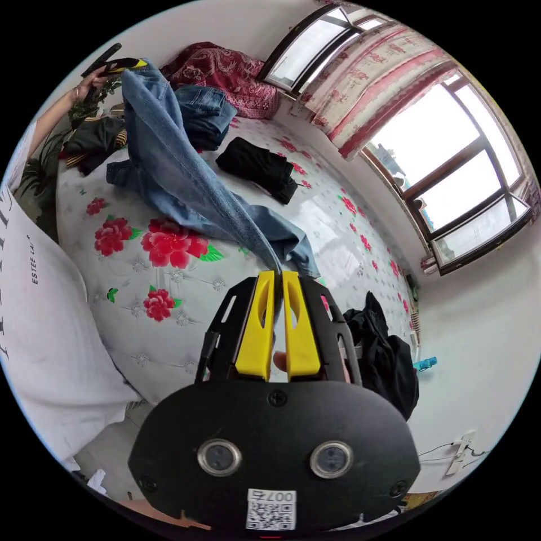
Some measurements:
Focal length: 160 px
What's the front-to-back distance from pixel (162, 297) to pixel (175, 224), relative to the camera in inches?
approximately 2.9 inches
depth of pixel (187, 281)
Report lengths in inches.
approximately 14.0 inches
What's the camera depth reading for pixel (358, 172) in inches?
approximately 44.5 inches
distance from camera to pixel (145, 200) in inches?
approximately 14.0 inches
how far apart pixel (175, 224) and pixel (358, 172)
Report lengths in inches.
approximately 60.3 inches
